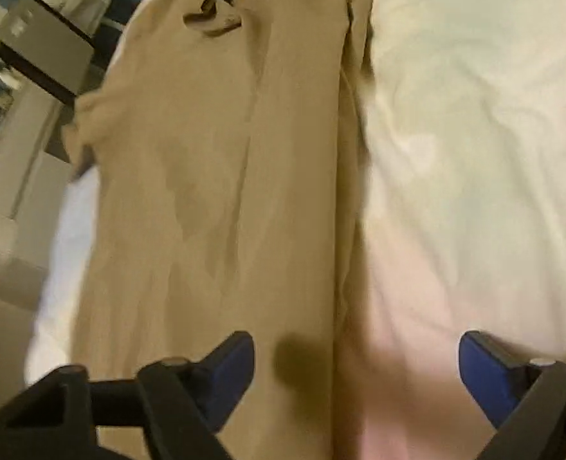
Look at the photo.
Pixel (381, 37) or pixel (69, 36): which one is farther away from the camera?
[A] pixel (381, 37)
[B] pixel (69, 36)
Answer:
[B] pixel (69, 36)
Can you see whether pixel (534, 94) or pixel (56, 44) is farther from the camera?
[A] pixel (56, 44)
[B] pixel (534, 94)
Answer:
[A] pixel (56, 44)
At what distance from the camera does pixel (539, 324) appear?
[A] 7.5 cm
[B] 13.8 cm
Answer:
[B] 13.8 cm
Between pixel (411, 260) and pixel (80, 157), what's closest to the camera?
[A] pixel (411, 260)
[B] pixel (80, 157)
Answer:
[A] pixel (411, 260)
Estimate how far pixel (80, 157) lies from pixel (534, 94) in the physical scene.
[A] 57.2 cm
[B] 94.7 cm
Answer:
[A] 57.2 cm
